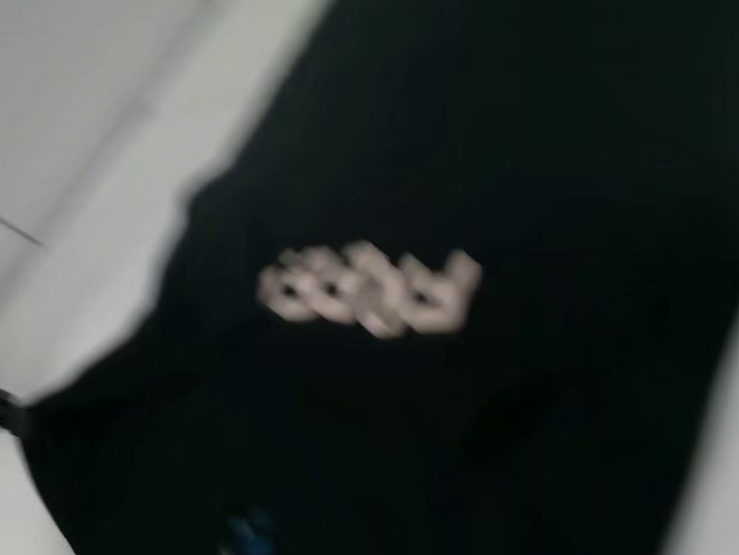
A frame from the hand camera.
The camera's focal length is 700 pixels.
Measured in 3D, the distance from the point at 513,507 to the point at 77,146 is 754 millimeters.
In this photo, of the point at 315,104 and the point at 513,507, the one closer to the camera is the point at 513,507.
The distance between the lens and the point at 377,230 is 466 millimeters.
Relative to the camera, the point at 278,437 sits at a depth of 414 millimeters.
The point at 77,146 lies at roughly 876 millimeters from the camera.
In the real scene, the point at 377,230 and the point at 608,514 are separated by 241 millimeters, point to point.
